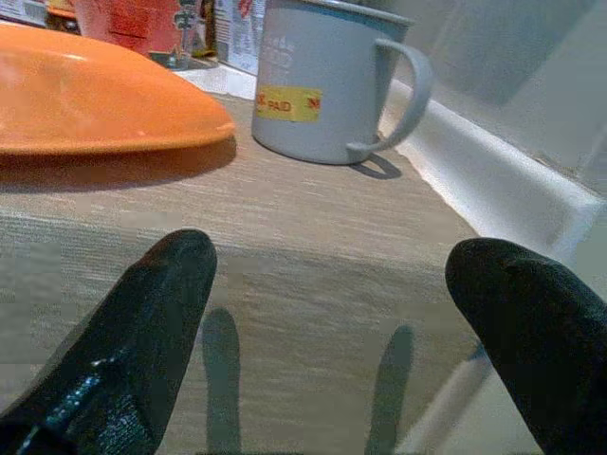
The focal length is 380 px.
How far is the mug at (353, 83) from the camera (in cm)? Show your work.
Physical size ≈ 8.7 cm
Edges: (258, 74), (430, 92)
Size in the image = √((430 - 258)² + (92 - 74)²) = 173 px
Distance from the camera = focal length × physical size / size in the image = 380 × 8.7 / 173 = 19.1 cm
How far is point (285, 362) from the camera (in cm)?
15.9
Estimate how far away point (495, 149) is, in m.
0.175
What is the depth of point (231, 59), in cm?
42.8
